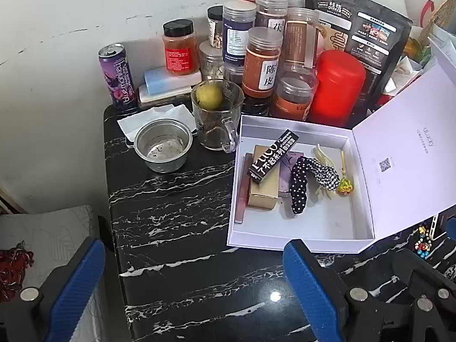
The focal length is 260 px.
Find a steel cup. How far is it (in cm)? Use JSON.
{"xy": [162, 145], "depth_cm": 49.2}
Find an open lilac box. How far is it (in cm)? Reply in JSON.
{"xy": [307, 231], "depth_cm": 37.8}
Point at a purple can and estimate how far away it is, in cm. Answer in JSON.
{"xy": [118, 78], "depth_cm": 49.4}
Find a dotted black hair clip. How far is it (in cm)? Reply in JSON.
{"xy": [299, 185], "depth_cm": 38.5}
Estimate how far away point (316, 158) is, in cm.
45.8
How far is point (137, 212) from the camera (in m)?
0.419
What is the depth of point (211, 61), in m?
0.503
